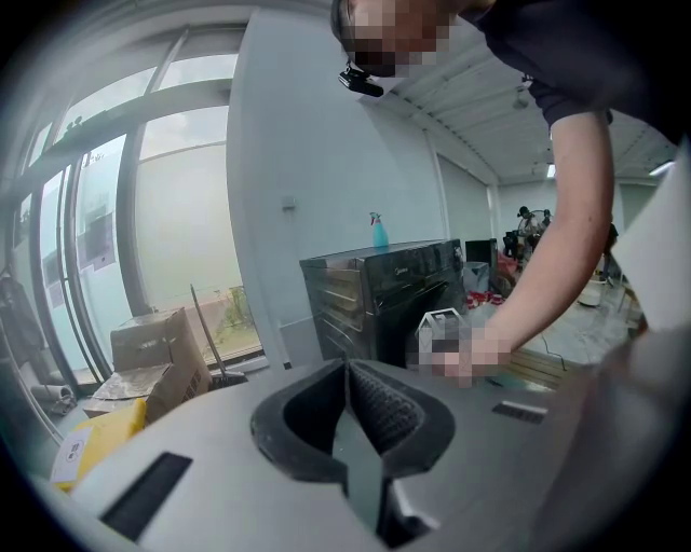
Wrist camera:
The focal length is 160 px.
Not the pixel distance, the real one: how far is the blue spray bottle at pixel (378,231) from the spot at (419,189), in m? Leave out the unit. 1.343
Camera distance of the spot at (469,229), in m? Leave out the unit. 2.816
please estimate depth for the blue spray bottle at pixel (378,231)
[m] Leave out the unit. 0.865
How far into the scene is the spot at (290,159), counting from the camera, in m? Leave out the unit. 0.986
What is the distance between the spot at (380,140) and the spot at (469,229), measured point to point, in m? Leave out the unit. 2.663
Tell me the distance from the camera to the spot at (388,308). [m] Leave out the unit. 0.395
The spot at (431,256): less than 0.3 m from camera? no
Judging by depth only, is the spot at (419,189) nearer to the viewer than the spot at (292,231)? no
